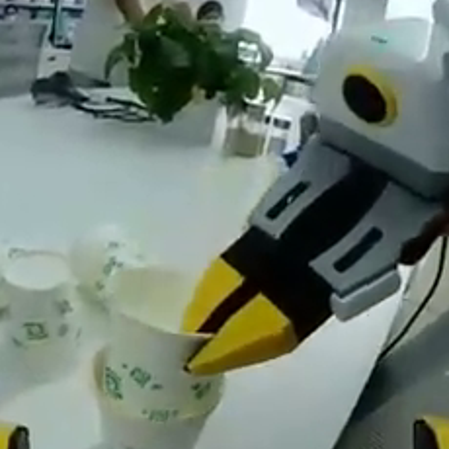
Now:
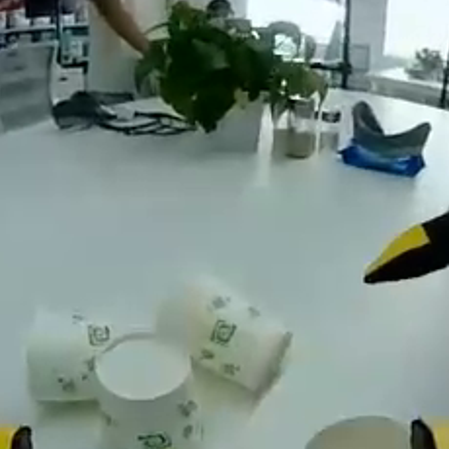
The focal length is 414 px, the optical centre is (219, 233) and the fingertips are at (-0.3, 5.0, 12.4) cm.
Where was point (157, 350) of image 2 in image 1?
[52, 261]
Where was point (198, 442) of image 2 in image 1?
[72, 344]
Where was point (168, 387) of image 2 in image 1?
[50, 284]
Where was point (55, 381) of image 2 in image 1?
out of view
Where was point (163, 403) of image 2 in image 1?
[44, 297]
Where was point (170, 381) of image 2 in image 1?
[53, 280]
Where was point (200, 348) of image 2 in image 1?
[95, 279]
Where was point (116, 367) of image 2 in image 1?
[19, 269]
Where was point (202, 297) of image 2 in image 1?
[105, 241]
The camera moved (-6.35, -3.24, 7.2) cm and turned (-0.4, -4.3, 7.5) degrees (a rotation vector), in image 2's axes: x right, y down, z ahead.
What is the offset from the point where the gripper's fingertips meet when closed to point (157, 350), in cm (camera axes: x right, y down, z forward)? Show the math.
Same point in image 1: (52, 261)
Lens distortion: large, but it mostly cancels out here
Without the rotation = (52, 261) rotated by (0.4, 4.3, -7.5) degrees = (92, 276)
Parallax in y = 276 − 350 = -74 px
Pixels from centre = 276 − 233 = 43 px
Depth = (focal length × move down − pixels from centre × move ahead) ÷ parallax = (414 × (-3.24) − 43 × 7.2) ÷ (-74) = (-1341.36 − 309.6) ÷ (-74) = -1650.96 ÷ (-74) = 22.3 cm
Right of the camera ≈ -3.5 cm
Down from the camera ≈ 6.5 cm
From the fingertips = (right, down, depth) − fingertips = (-3.5, 6.5, 22.3) − (-0.3, 5.0, 12.4) = (-3.2, 1.5, 9.9) cm
Between the fingers? no
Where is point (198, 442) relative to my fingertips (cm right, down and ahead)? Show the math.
Same point in image 1: (72, 344)
Lens distortion: too large to triangulate
Depth by eye ≈ 23.1 cm
Right of the camera ≈ -1.3 cm
Down from the camera ≈ 12.8 cm
From the fingertips = (right, down, depth) − fingertips = (-1.3, 12.8, 23.1) − (-0.3, 5.0, 12.4) = (-1.0, 7.8, 10.7) cm
Between the fingers? no
